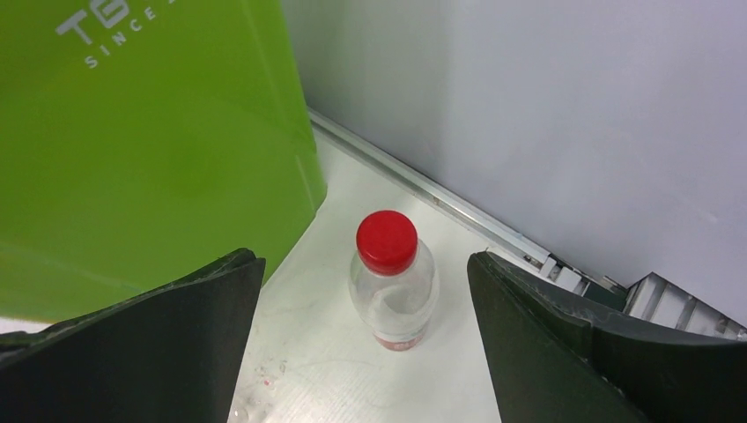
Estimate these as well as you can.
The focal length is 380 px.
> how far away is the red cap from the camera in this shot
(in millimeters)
Judging by eye, the red cap is 193mm from the camera.
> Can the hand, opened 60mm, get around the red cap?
yes
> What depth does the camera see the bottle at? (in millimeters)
The bottle has a depth from the camera of 193mm.
